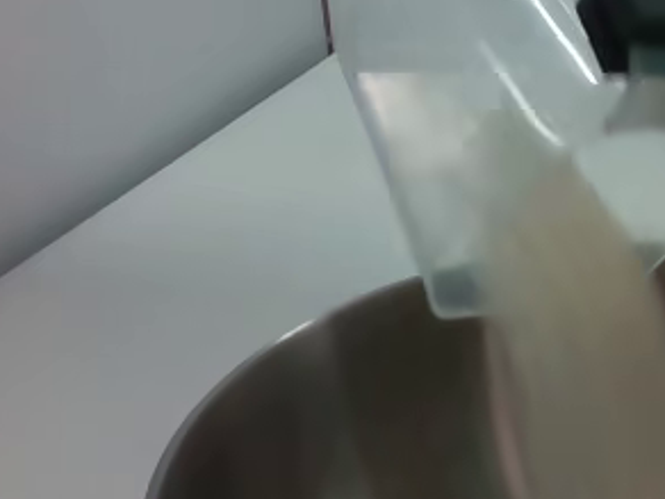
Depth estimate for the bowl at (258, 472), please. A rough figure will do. The bowl at (258, 472) sits about 35 centimeters away.
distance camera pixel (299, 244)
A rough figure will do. Roughly 64 centimeters.
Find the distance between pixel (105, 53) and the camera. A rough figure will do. About 73 centimeters from the camera.
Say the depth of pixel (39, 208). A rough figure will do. Looks like 69 centimeters.
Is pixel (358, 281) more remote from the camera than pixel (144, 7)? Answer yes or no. no
